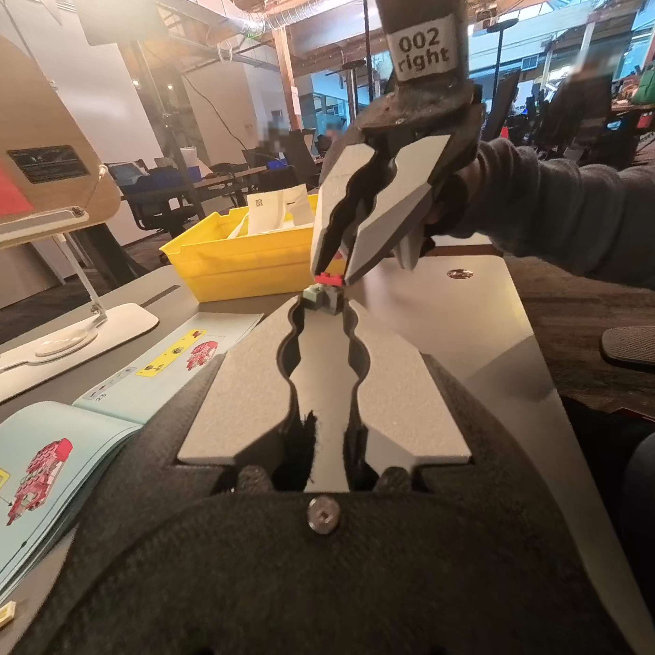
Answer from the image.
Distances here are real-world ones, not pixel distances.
Prompt: What is the distance between the spot at (606, 501) and the spot at (6, 220), measured point to point?
Response: 669 mm

Prompt: Range to the spot at (171, 316)?
Response: 440 mm

Prompt: Which of the spot at (122, 201) and the spot at (606, 501) is at the front, depth-wise?
Response: The spot at (606, 501)

Prompt: Please estimate how far the spot at (13, 546) lies from the spot at (171, 316).
Response: 313 mm

